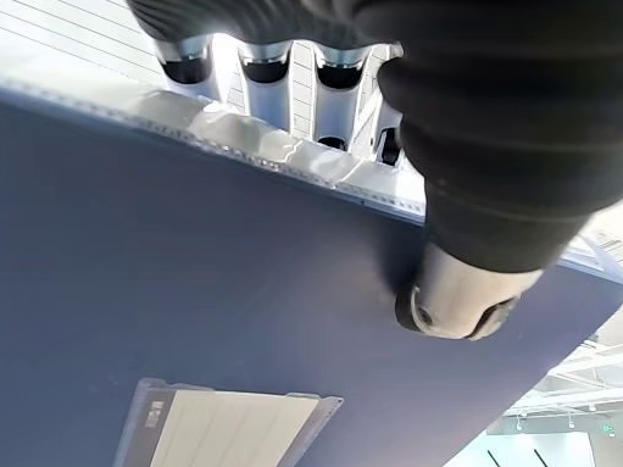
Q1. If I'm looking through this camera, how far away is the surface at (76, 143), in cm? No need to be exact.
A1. 9

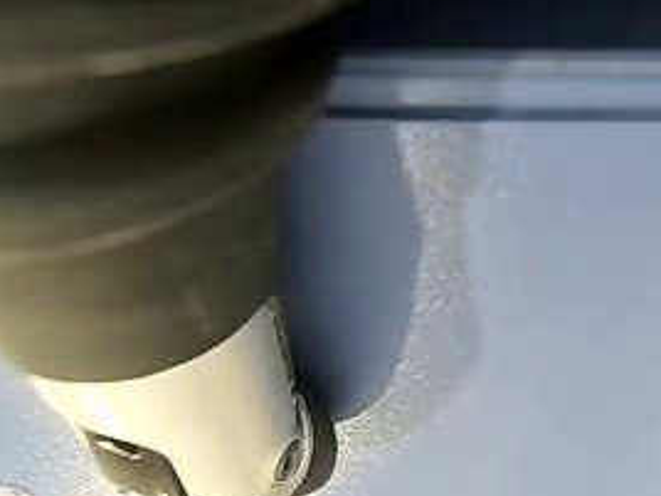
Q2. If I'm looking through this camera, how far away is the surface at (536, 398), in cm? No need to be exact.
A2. 11

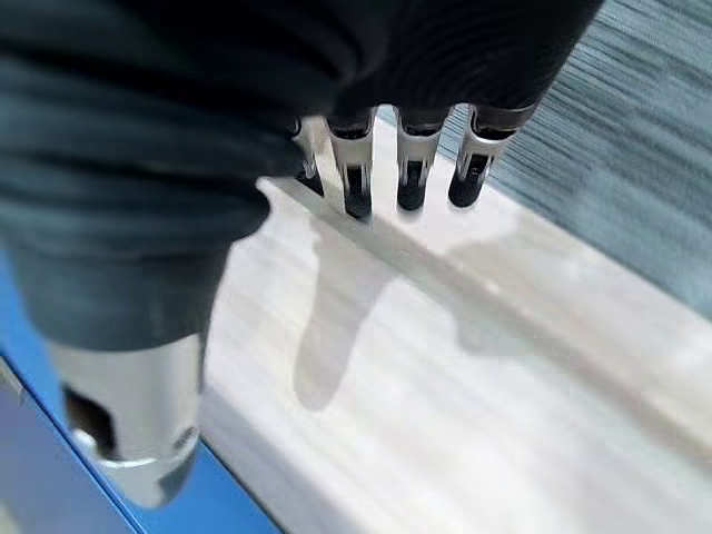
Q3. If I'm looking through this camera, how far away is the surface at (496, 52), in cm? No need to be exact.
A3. 6

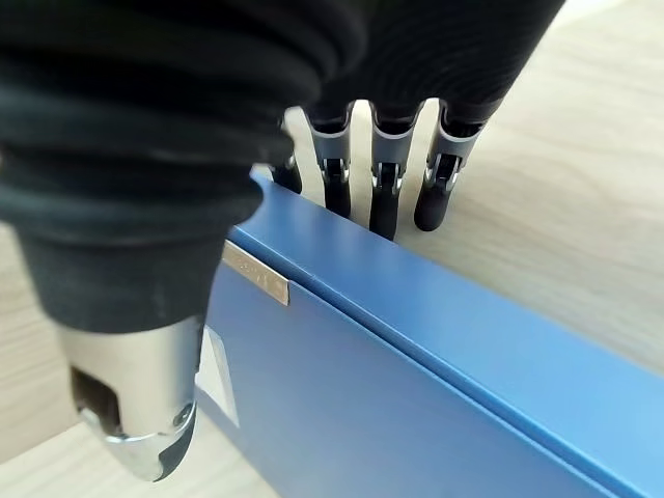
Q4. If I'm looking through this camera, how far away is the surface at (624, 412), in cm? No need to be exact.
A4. 9

